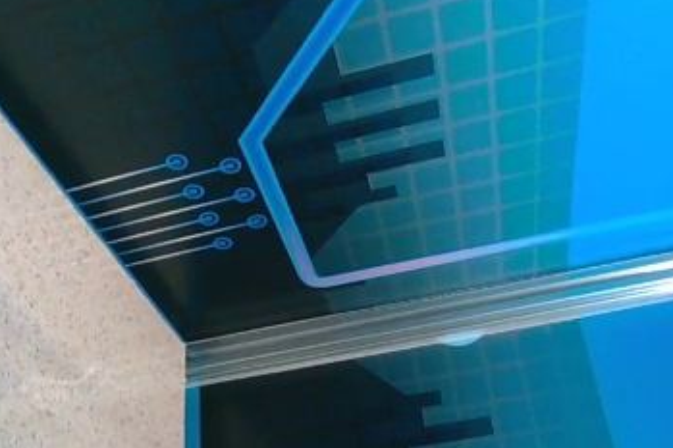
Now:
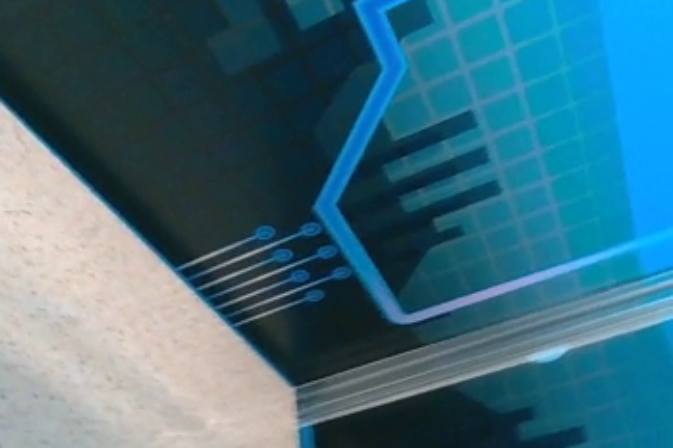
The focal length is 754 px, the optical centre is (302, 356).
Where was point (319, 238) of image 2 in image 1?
[237, 177]
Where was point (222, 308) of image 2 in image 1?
[116, 243]
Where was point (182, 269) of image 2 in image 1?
[73, 191]
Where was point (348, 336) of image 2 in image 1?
[252, 294]
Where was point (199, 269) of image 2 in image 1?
[94, 194]
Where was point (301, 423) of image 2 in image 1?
[189, 384]
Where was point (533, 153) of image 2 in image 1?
[487, 116]
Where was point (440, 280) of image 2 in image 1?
[362, 244]
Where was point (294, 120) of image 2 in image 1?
[230, 30]
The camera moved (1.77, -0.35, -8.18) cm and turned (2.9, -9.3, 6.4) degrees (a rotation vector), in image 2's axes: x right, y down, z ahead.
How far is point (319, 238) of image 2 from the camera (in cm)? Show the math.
In image 1: (237, 177)
Lens distortion: small
Without the rotation = (237, 177) rotated by (-2.9, 9.3, -6.4) degrees = (342, 219)
Disparity in x = 342 − 319 = 23 px
Pixels from centre = 342 − 302 = 40 px
Depth = (focal length × move right − pixels from centre × move ahead) / disparity = (754 × 1.77 − 40 × (-8.18)) / 23 = (1334.58 − (-327.2)) / 23 = 1661.78 / 23 = 72.3 cm
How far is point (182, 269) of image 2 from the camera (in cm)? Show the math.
In image 1: (73, 191)
Lens distortion: small
Without the rotation = (73, 191) rotated by (-2.9, 9.3, -6.4) degrees = (189, 254)
Disparity in y = 254 − 269 = -15 px
Pixels from centre = 254 − 356 = -102 px
Depth = (focal length × move down − pixels from centre × move ahead) / disparity = (754 × (-0.35) − (-102) × (-8.18)) / (-15) = (-263.9 − 834.36) / (-15) = -1098.26 / (-15) = 73.2 cm
